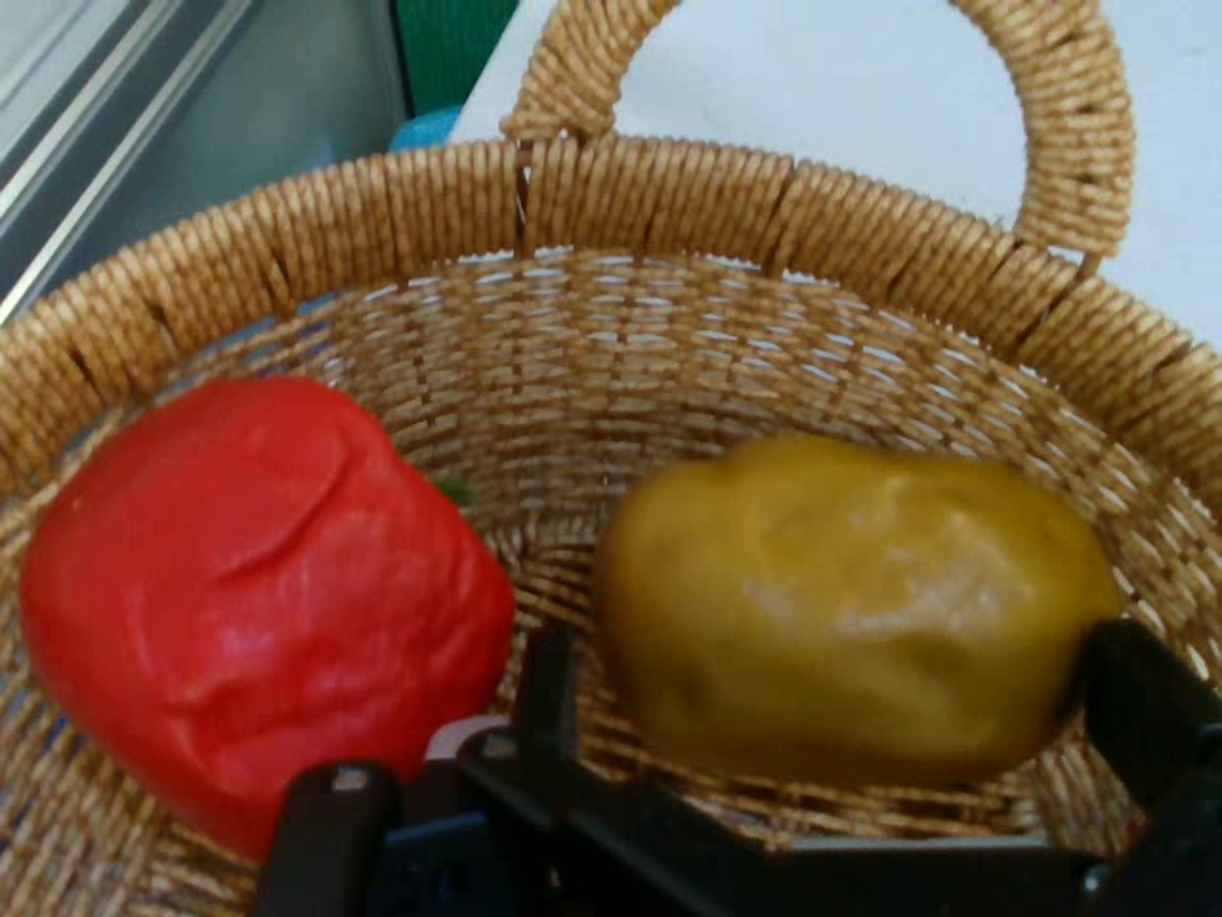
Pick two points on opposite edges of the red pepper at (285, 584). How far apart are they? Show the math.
Real size ≈ 6.0 cm
Edge pixels: (106, 748), (413, 469)
Size in pixels = √((413 − 106)² + (748 − 469)²) = 415 px
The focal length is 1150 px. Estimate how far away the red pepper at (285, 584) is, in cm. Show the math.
Distance = focal length × real size ÷ size in pixels = 1150 × 6.0 ÷ 415 = 16.6 cm
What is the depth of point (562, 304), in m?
0.23
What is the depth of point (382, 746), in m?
0.17
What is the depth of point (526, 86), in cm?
20.6
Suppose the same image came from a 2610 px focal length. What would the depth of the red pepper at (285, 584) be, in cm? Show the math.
Distance = focal length × real size ÷ size in pixels = 2610 × 6.0 ÷ 415 = 37.7 cm
